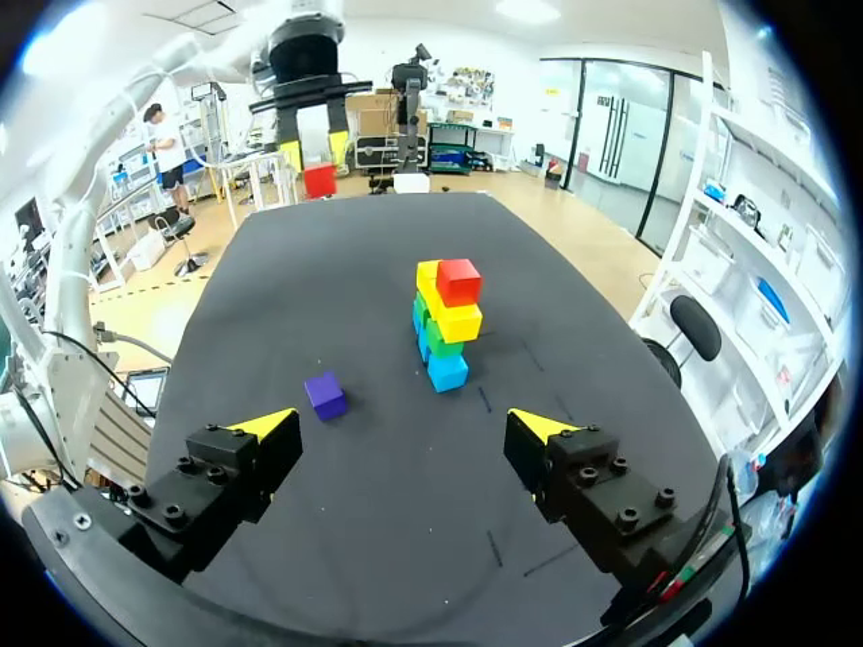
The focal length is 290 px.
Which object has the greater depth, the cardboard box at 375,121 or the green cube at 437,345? cardboard box
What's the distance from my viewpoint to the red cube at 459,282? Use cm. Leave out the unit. 22.8
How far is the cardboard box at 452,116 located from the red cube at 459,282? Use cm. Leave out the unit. 448.9
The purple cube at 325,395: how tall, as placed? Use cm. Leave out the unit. 3.0
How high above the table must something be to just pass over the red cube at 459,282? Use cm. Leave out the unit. 11.8
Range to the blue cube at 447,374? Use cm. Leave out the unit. 26.6
